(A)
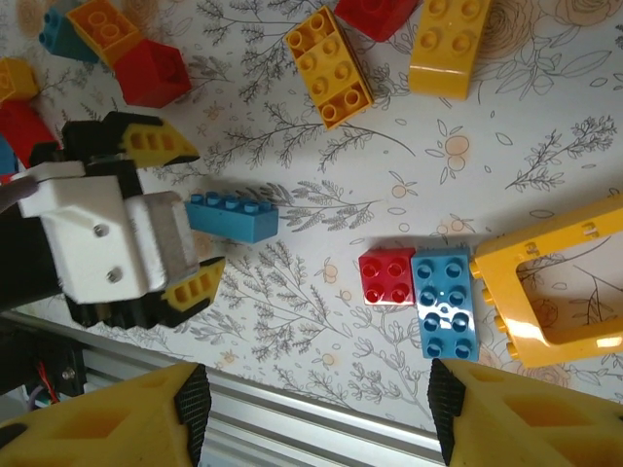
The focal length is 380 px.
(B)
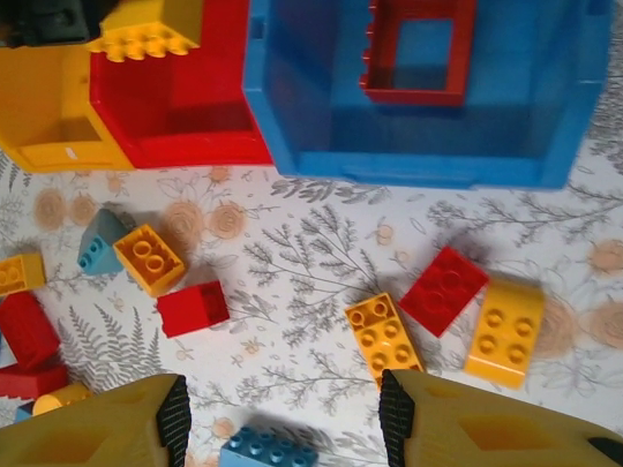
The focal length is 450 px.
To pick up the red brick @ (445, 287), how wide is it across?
3.1 centimeters.
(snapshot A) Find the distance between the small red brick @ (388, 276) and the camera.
23.2 centimeters.
